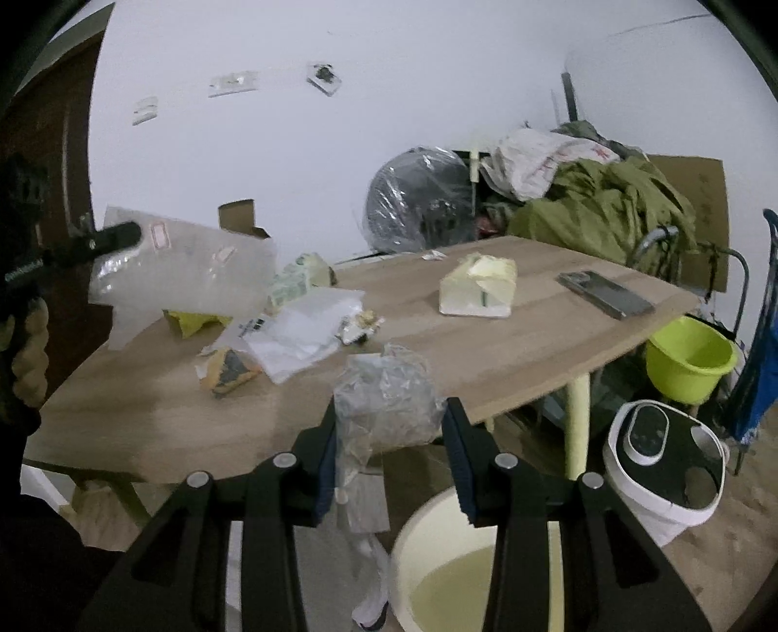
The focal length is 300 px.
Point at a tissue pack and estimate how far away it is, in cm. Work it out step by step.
Position in the image: (479, 287)
Edges: (439, 282), (516, 288)
Apparent size = √((516 − 439)² + (288 − 282)²) = 77 px
Physical size ≈ 9.7 cm
Distance from the camera = focal length × physical size / apparent size = 300 × 9.7 / 77 = 37.8 cm
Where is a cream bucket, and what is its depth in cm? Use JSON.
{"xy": [438, 574], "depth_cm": 24.8}
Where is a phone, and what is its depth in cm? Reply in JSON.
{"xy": [606, 294], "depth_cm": 33.8}
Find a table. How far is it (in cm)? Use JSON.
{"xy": [486, 370], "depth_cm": 26.9}
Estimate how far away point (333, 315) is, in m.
0.371
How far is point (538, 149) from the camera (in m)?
0.794
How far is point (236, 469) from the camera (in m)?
0.192
